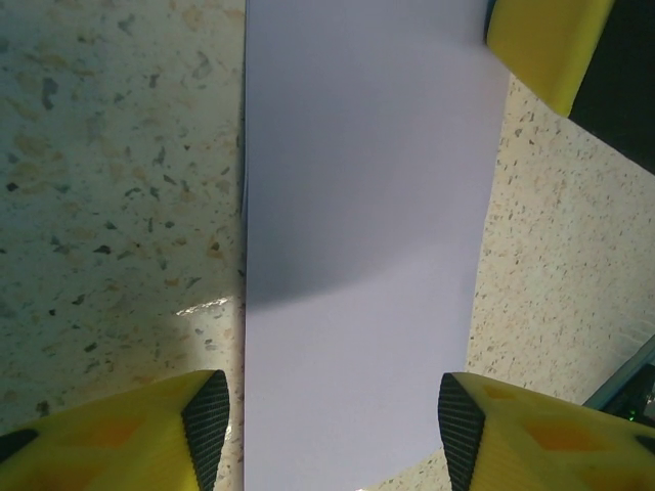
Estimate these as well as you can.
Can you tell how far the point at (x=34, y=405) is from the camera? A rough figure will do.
8 centimeters
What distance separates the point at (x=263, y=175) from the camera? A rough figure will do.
9 centimeters
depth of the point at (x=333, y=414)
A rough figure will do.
14 centimeters
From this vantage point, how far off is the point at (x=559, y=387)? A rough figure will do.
27 centimeters
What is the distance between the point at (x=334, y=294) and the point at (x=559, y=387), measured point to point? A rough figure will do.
24 centimeters
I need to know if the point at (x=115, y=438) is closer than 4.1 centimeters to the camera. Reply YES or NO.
NO
